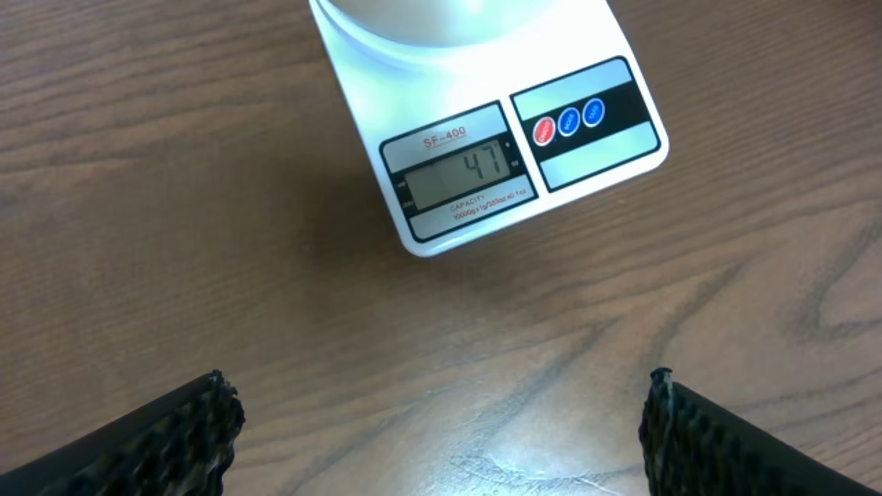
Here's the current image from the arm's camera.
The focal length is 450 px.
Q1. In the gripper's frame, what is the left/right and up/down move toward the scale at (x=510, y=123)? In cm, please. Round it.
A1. Right: 4 centimetres, then up: 3 centimetres

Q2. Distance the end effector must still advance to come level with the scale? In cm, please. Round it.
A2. 17 centimetres

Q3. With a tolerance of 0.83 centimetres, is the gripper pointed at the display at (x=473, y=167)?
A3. No

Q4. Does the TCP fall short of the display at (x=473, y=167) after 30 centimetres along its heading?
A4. No

